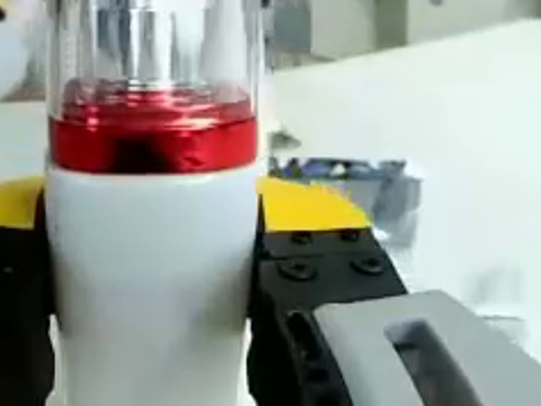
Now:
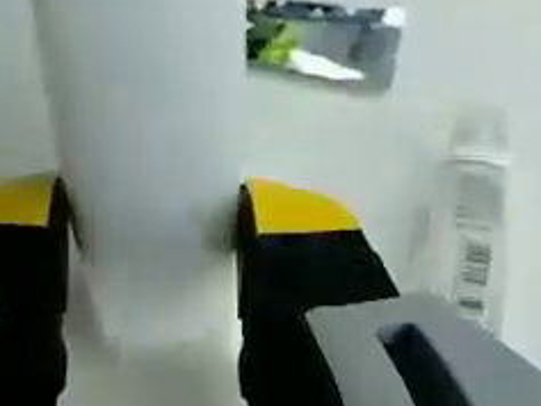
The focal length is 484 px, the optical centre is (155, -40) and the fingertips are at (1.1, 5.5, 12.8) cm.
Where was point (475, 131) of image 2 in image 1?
[494, 289]
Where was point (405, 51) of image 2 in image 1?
[425, 205]
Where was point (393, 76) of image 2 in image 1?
[415, 233]
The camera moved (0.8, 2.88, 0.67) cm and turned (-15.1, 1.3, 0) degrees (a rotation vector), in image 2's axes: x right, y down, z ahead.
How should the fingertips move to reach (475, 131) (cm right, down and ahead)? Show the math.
Match in image 1: (494, 289)
Lens distortion: too large to triangulate
Depth by eye: about 15.1 cm
Right of the camera: about 12.6 cm
Down from the camera: about 6.7 cm
From the fingertips = (right, down, depth) - fingertips = (12.6, 6.7, 15.1) - (1.1, 5.5, 12.8) = (11.5, 1.2, 2.3) cm
Between the fingers? no
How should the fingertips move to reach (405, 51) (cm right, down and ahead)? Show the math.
Match in image 1: (425, 205)
Lens distortion: too large to triangulate
Depth by eye: about 28.2 cm
Right of the camera: about 16.3 cm
Down from the camera: about 6.0 cm
From the fingertips = (right, down, depth) - fingertips = (16.3, 6.0, 28.2) - (1.1, 5.5, 12.8) = (15.2, 0.5, 15.4) cm
Between the fingers? no
